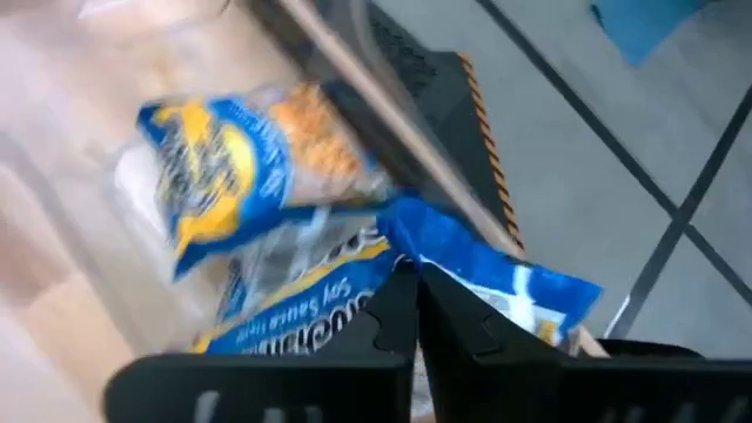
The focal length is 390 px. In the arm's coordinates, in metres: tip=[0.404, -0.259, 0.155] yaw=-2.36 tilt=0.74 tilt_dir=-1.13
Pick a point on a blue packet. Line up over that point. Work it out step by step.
Blue packet: at (262, 160)
Going straight down, the gripper lands at: (333, 315)
Gap right in the image ~ -0.048 m
Gap up in the image ~ 0.063 m
Image right, in the arm's axes = (cos(yaw), sin(yaw)) = (cos(-2.36), sin(-2.36)) = (-0.710, -0.704)
Image up, in the arm's axes = (-sin(yaw), cos(yaw)) = (0.704, -0.710)
Move = gap right * image right + gap up * image up = -0.048 * (-0.710, -0.704) + 0.063 * (0.704, -0.710) = (0.078, -0.011) m
New position = tip + move = (0.404, -0.259) + (0.078, -0.011) = (0.482, -0.270) m
Length of the move = sqrt(0.078**2 + (-0.011)**2) = 0.079 m
Lined up already (within 0.02 m)? 0.079 >= 0.02, so no
